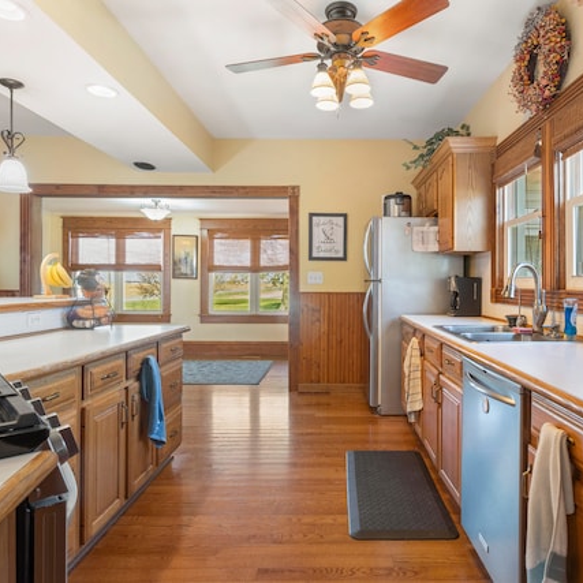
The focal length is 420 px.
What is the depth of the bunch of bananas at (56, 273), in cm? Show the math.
Edge pixels: (53, 252), (53, 293)
Real size ≈ 26.1 cm
Size in pixels = 293 - 252 = 41 px
Distance from the camera = focal length · real size / size in pixels = 420 · 26.1 / 41 = 267.4 cm
